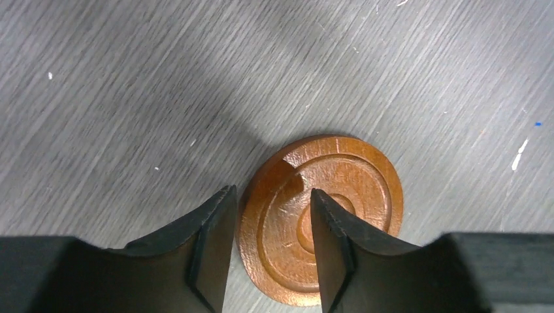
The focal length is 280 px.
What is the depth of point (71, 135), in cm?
12.5
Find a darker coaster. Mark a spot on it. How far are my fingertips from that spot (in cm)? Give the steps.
Where the fingertips would meet: pixel (272, 192), depth ≈ 14.9 cm
Darker coaster: pixel (331, 163), depth ≈ 16.3 cm
Forward = object depth - fingertip depth = 16.3 - 14.9 = 1.4 cm
Right of the fingertips ≈ 3.4 cm
Down from the fingertips ≈ -1.5 cm
Total distance = sqrt(forward^2 + right^2 + down^2) = sqrt(1.4^2 + 3.4^2 + (-1.5)^2) = 4.0 cm
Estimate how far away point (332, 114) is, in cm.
16.5
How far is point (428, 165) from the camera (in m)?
0.199
